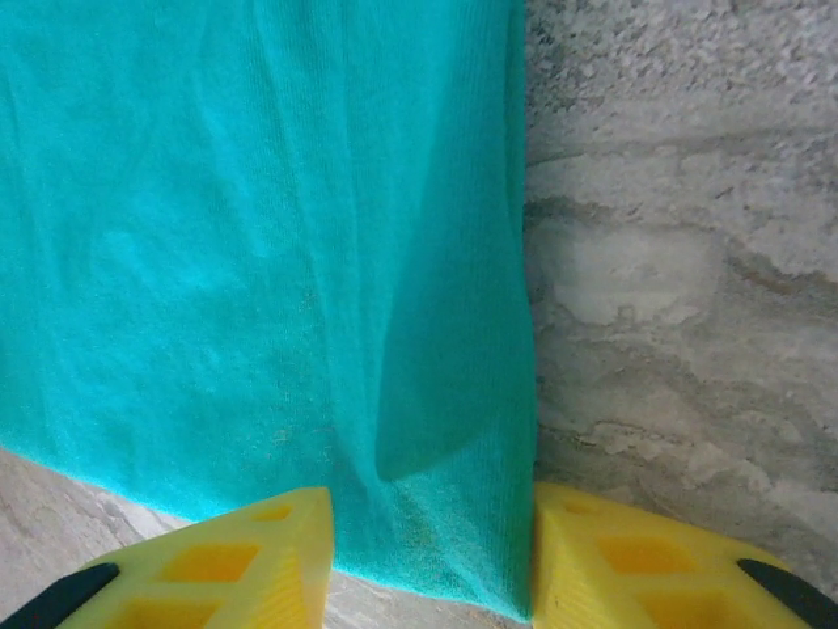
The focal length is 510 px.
With depth held fixed, what translation aligns the gripper with the teal cloth near (263, 294), in mm? Use signs: + is right and up.
-36, +27

How far in front of the end effector tip, along its axis, is the teal cloth near (263, 294), in mm?
37

